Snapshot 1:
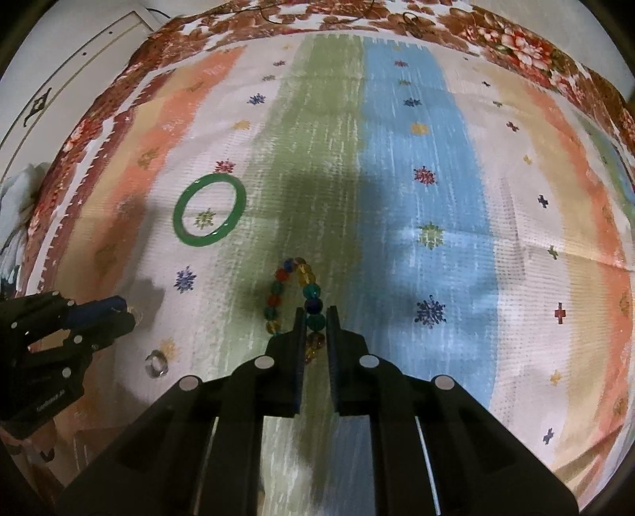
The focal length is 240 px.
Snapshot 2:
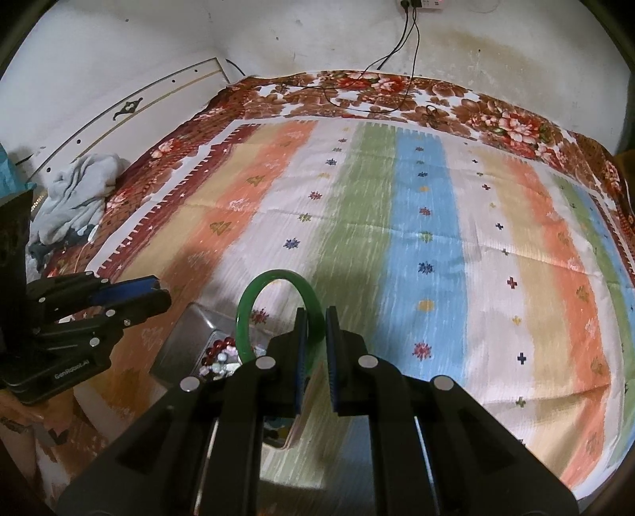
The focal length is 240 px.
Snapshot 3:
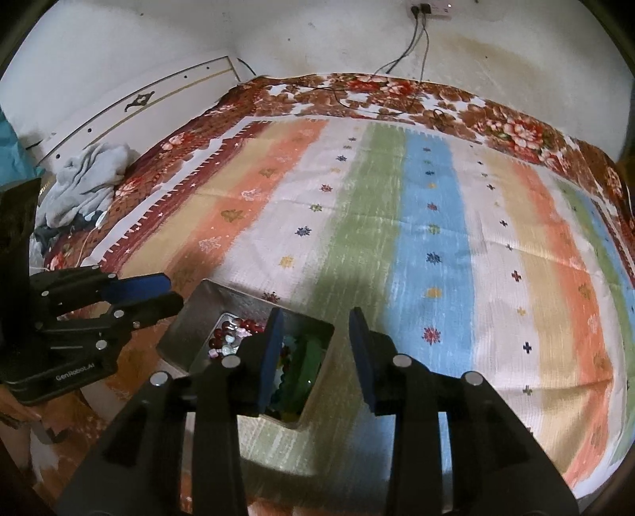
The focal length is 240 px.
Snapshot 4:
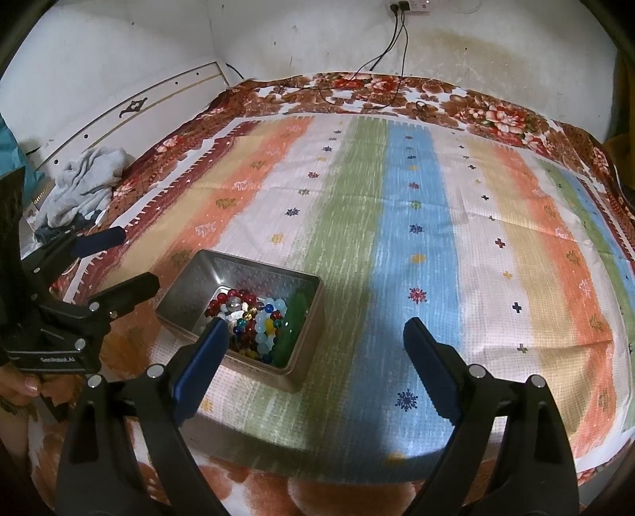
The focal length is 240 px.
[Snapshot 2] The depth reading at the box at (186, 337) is 22 centimetres.
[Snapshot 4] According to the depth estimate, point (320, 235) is 34 centimetres from the camera.
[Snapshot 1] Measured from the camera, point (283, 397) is 7 centimetres away.
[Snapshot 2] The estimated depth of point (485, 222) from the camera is 35 centimetres.
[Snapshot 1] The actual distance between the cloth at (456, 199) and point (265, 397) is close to 20 centimetres.
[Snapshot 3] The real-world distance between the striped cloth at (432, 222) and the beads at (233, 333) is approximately 33 centimetres.
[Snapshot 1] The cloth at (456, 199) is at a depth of 18 centimetres.
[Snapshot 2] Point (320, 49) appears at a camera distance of 79 centimetres.
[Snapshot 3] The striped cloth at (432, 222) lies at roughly 36 centimetres from the camera.
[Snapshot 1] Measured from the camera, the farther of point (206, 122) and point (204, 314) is point (206, 122).
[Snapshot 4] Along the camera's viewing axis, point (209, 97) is 94 centimetres out.
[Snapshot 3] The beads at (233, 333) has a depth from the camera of 25 centimetres.
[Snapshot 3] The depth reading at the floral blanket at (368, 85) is 82 centimetres.
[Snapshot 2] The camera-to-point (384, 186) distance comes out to 42 centimetres.
